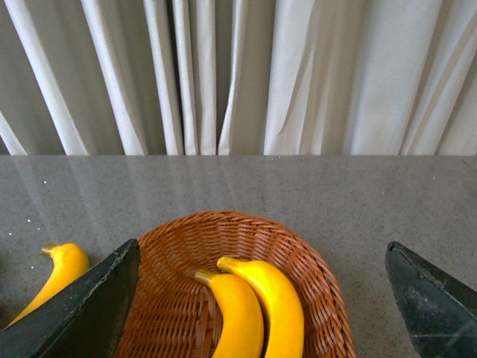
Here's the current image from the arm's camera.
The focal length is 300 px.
[INFO] claw alignment to the wicker basket at pixel (174, 318) (cm; positive means right and down): -8, +22
[INFO] the banana at pixel (241, 341) camera distance (cm): 25
[INFO] in-plane offset from the gripper's centerline to the banana at pixel (241, 341) (cm; count right and down as positive): -1, +17
[INFO] the wicker basket at pixel (174, 318) z-depth (cm): 32
